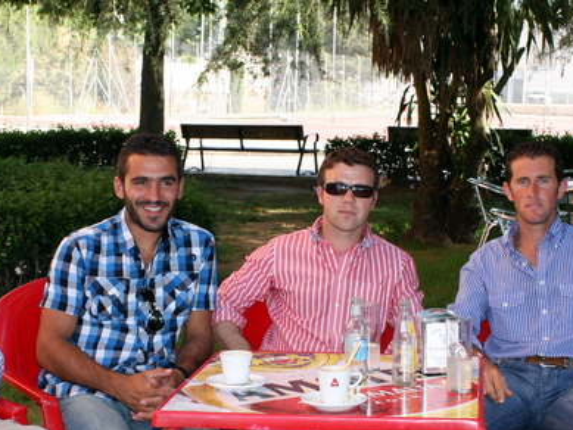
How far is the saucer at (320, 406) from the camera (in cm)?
269.9
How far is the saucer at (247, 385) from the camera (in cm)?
299.8
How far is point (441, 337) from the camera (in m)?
3.078
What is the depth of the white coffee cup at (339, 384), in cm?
268.9
